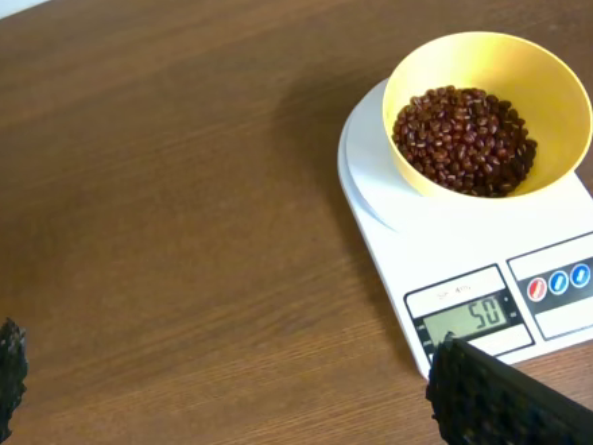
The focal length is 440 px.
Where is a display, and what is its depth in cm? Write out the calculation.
Position in the image: (472, 317)
Edge pixels: (429, 331), (501, 308)
Size in pixels = √((501 - 429)² + (331 - 308)²) = 76 px
Physical size ≈ 5.0 cm
Depth = focal length · physical size / size in pixels = 440 · 5.0 / 76 = 28.9 cm
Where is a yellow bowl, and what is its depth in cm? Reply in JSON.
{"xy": [491, 61], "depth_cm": 29.6}
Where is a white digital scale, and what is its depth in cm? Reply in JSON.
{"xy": [511, 275], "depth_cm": 29.3}
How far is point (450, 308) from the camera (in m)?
0.293
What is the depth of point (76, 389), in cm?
33.7
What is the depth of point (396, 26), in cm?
40.3
